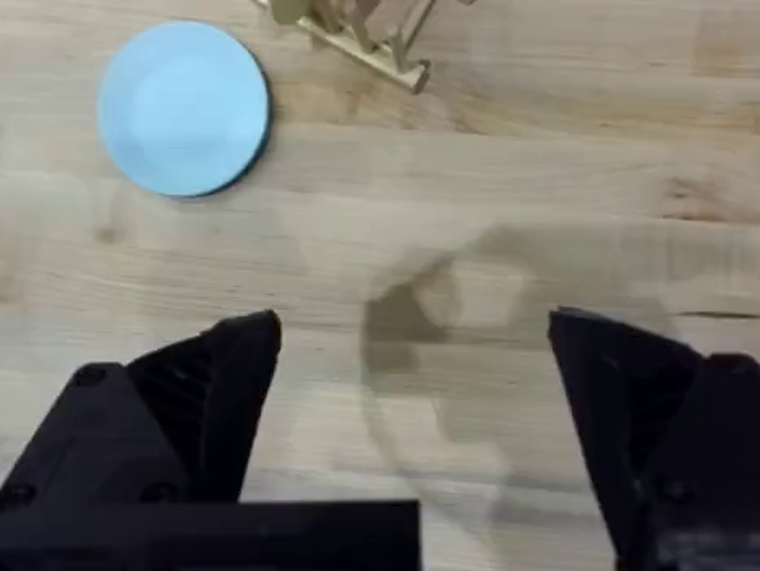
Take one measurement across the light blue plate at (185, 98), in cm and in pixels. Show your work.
Physical size ≈ 11.6 cm
Edges: (99, 109), (269, 109)
Apparent size = 269 - 99 = 170 px
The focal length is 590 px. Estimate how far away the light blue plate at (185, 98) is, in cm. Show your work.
Distance = focal length × physical size / apparent size = 590 × 11.6 / 170 = 40.3 cm
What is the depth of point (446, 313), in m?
0.384
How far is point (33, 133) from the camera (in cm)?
40.5
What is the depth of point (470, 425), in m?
0.383
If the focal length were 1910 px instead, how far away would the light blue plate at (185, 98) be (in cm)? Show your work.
Distance = focal length × physical size / apparent size = 1910 × 11.6 / 170 = 130.3 cm
